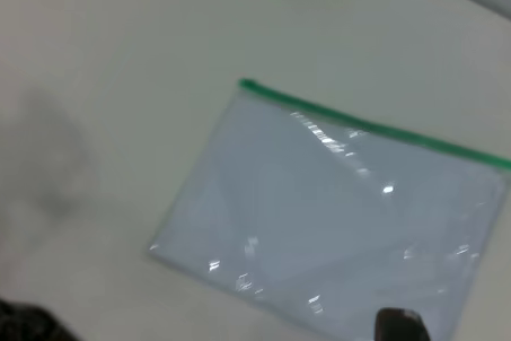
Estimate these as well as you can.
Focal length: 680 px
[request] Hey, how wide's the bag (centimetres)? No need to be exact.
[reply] 31 centimeters
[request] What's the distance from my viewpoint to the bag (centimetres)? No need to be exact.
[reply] 70 centimeters
